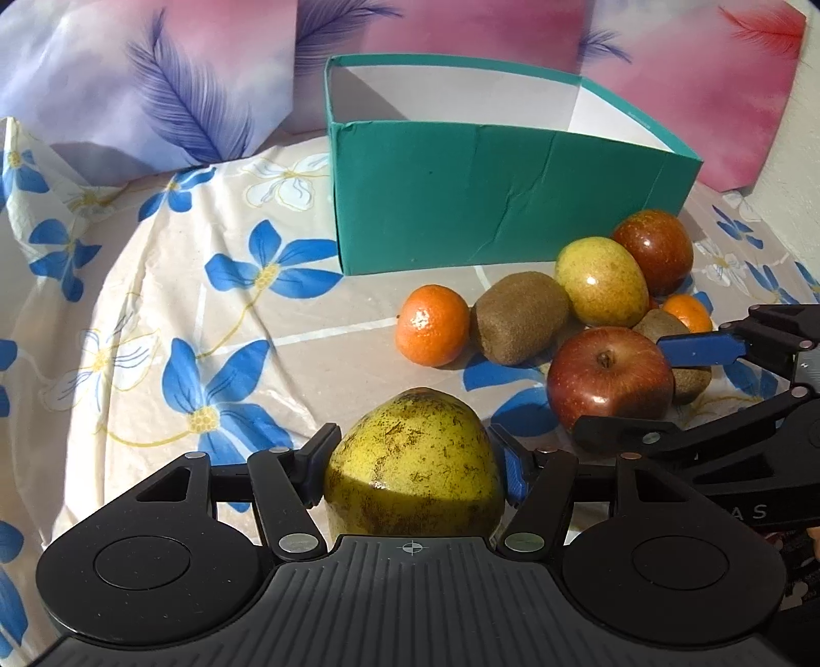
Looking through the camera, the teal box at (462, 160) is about 20 cm away.
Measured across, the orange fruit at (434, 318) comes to 4 cm.
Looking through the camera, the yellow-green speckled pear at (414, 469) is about 10 cm away.
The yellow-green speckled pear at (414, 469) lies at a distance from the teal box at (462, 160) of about 17 cm.
